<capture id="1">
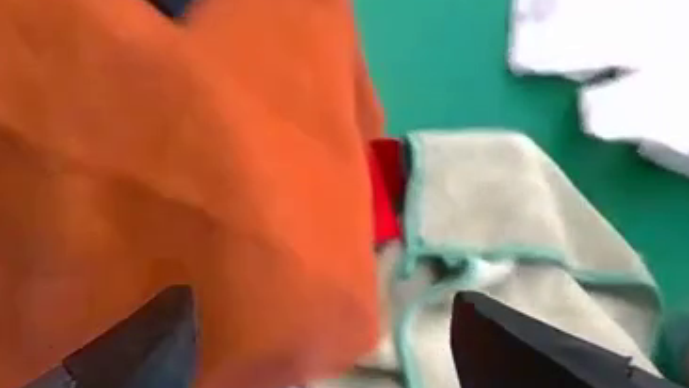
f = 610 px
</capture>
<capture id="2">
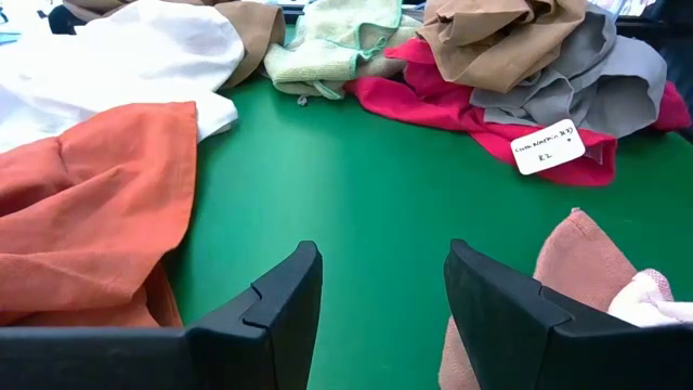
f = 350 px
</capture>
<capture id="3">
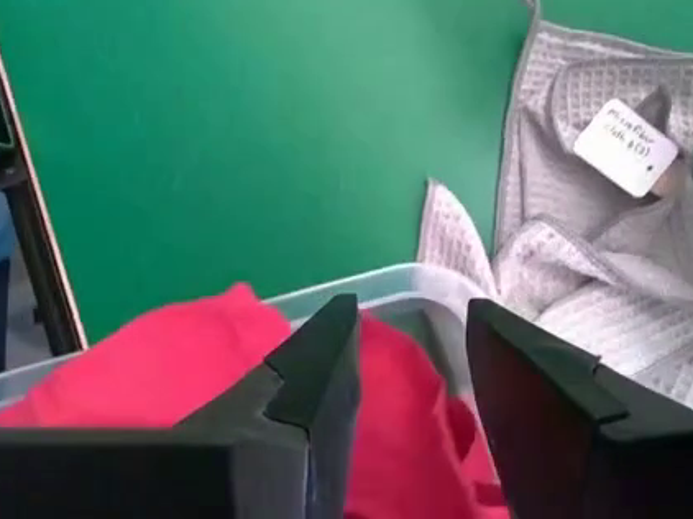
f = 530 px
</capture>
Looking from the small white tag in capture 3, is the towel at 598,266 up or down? down
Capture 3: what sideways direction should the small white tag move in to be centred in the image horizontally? left
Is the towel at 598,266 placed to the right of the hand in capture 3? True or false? True.
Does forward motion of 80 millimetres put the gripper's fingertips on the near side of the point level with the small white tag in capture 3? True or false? True.
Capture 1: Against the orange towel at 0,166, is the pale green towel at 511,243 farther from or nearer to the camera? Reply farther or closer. farther
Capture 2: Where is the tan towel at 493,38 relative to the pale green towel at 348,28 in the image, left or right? right
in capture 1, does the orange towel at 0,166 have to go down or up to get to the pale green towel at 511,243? down
